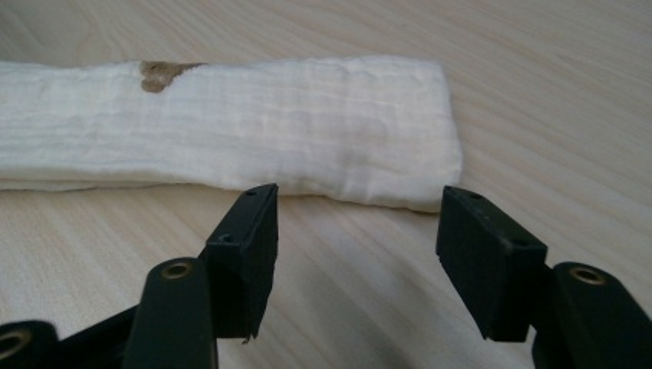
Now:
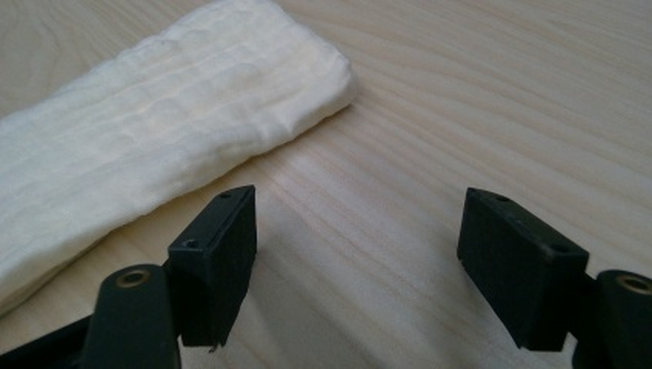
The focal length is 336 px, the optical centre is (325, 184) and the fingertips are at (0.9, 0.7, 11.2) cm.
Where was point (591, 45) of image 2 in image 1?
[593, 79]
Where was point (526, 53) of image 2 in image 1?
[535, 83]
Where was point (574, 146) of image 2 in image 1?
[571, 170]
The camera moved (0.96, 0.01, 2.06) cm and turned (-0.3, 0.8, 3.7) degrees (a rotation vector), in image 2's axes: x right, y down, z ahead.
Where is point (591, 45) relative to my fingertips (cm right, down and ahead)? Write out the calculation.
In image 1: (593, 79)
Lens distortion: small
Corrected for the turn = (593, 79) rotated by (0.3, -0.8, -3.7) degrees = (579, 61)
Shift in y = 61 - 45 = 16 px
Pixels from centre = 61 - 184 = -123 px
Depth = (focal length * move down - pixels from centre * move ahead) / shift = (336 * 0.01 - (-123) * 2.06) / 16 = (3.36 - (-253.38)) / 16 = 256.74 / 16 = 16.0 cm
Right of the camera ~ 12.8 cm
Down from the camera ~ -6.7 cm
Offset = (right, down, depth) - fingertips = (12.8, -6.7, 16.0) - (0.9, 0.7, 11.2) = (11.9, -7.4, 4.8) cm
Between the fingers? no
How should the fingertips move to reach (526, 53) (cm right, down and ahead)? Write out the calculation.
In image 1: (535, 83)
Lens distortion: small
Corrected for the turn = (535, 83) rotated by (0.3, -0.8, -3.7) degrees = (522, 69)
Shift in y = 69 - 53 = 16 px
Pixels from centre = 69 - 184 = -115 px
Depth = (focal length * move down - pixels from centre * move ahead) / shift = (336 * 0.01 - (-115) * 2.06) / 16 = (3.36 - (-236.9)) / 16 = 240.26 / 16 = 15.0 cm
Right of the camera = (x - centre x) * depth / focal length = (526 - 325) * 15.0 / 336 = 9.0 cm
Down from the camera = (y - centre y) * depth / focal length = (53 - 184) * 15.0 / 336 = -5.8 cm
Offset = (right, down, depth) - fingertips = (9.0, -5.8, 15.0) - (0.9, 0.7, 11.2) = (8.1, -6.5, 3.8) cm
Between the fingers? no
